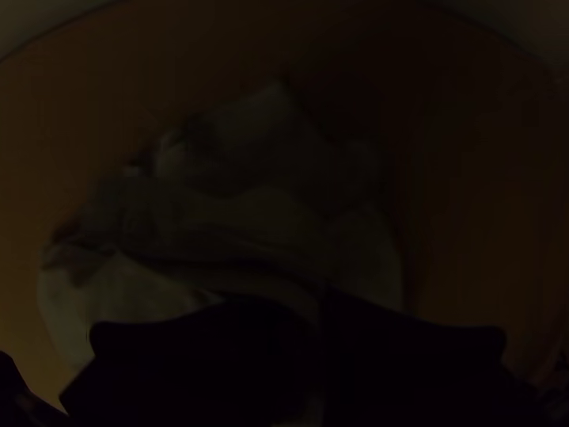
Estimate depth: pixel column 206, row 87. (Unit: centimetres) 21.4 centimetres
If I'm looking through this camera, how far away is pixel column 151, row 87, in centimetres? 20.4 centimetres
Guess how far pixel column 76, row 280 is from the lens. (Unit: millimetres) 157 millimetres
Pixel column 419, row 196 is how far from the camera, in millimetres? 249 millimetres
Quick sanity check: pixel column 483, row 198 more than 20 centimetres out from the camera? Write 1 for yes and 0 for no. 1
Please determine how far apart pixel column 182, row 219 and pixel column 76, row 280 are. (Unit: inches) 4.0 inches
